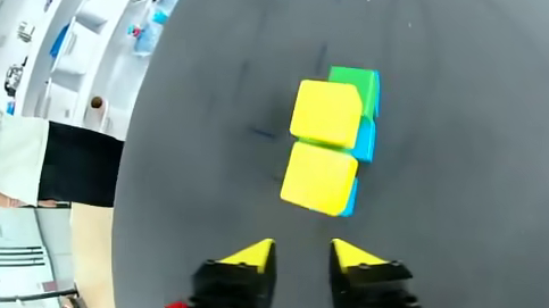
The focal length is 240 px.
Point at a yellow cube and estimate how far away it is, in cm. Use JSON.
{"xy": [319, 174], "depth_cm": 11.8}
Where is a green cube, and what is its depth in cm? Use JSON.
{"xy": [363, 78], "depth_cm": 14.5}
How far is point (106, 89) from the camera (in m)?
1.219
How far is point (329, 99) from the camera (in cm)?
11.9
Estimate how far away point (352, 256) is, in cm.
8.9
